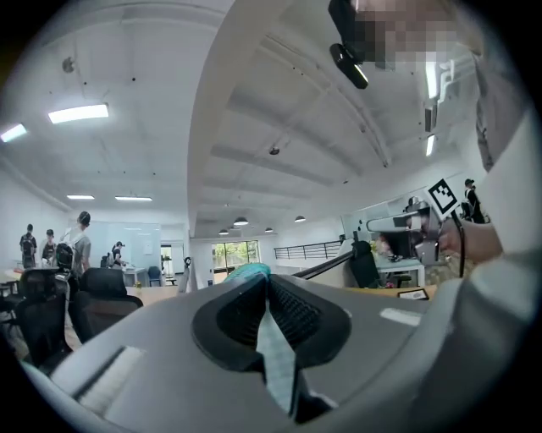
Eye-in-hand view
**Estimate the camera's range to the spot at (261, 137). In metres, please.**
2.835 metres

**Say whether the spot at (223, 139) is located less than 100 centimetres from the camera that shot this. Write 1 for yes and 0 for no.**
0

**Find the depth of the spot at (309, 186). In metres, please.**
5.763 metres

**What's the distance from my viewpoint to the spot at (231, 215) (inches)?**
280.3 inches

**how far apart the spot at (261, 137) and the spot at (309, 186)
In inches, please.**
144.2 inches

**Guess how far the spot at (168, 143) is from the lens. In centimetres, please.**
234.5 centimetres

